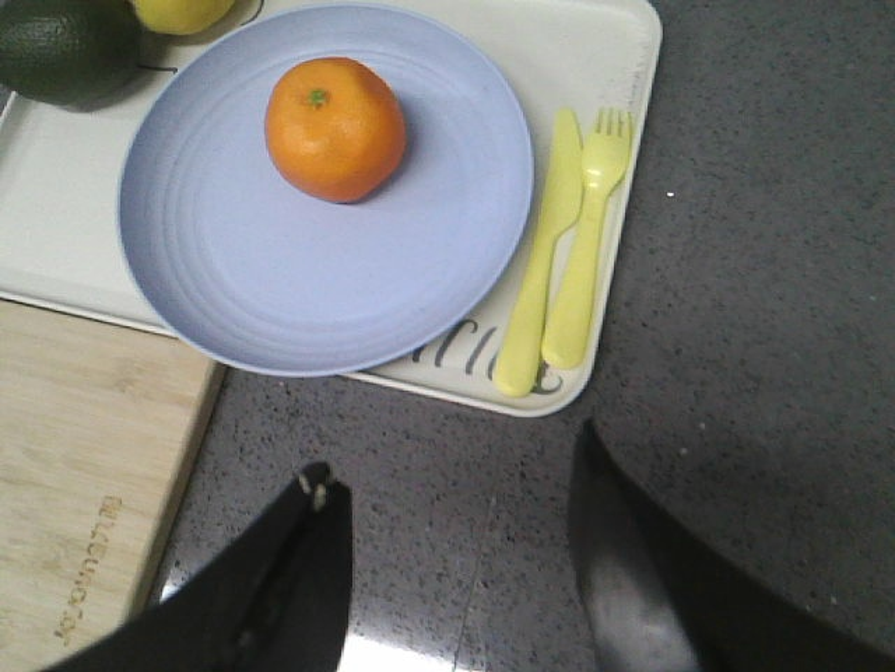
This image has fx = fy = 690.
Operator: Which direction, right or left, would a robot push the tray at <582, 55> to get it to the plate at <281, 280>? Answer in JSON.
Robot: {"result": "left"}
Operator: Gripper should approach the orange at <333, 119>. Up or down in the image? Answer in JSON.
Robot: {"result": "up"}
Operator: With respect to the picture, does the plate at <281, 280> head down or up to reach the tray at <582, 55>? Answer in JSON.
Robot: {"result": "up"}
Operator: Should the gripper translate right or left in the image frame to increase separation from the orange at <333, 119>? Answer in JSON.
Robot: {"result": "right"}
